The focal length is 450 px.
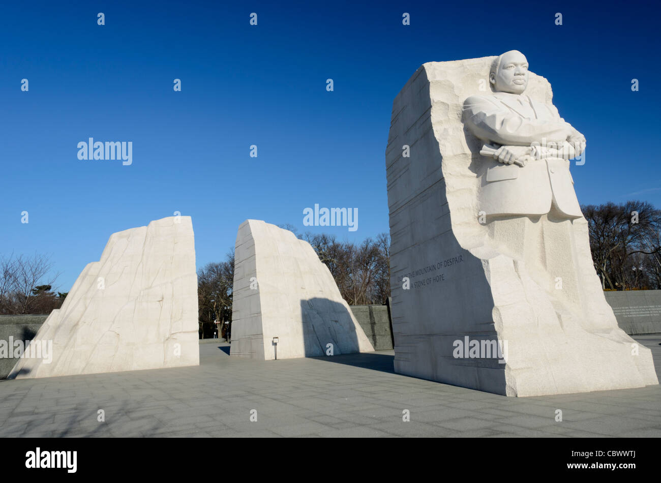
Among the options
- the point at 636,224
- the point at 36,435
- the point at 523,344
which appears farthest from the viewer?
the point at 636,224

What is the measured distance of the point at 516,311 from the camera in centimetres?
549

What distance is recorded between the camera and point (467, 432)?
359cm

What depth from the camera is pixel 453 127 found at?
22.8ft

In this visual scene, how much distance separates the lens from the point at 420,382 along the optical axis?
22.5ft

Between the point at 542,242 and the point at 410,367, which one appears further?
the point at 410,367

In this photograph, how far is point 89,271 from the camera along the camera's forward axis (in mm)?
12734

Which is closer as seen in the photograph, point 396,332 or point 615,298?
point 396,332

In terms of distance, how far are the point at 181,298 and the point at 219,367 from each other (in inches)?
99.6

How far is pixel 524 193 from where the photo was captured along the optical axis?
6.11m

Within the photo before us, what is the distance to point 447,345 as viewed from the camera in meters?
6.59

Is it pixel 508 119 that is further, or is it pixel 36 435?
pixel 508 119

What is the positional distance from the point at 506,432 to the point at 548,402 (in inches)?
59.2

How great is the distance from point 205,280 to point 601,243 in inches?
1412

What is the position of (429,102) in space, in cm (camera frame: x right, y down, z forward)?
(157, -219, 713)

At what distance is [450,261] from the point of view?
6.47 metres

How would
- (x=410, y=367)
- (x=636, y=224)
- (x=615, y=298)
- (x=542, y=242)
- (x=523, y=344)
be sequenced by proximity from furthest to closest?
(x=636, y=224) → (x=615, y=298) → (x=410, y=367) → (x=542, y=242) → (x=523, y=344)

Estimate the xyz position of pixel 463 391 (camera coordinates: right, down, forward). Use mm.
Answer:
(1688, 1893, 5715)

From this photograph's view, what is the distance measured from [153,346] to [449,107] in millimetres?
9725

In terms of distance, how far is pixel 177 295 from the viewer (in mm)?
13008

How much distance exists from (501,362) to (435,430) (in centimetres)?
195

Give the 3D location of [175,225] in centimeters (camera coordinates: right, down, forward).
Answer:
(-487, -50, 1417)

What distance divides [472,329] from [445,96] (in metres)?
3.63
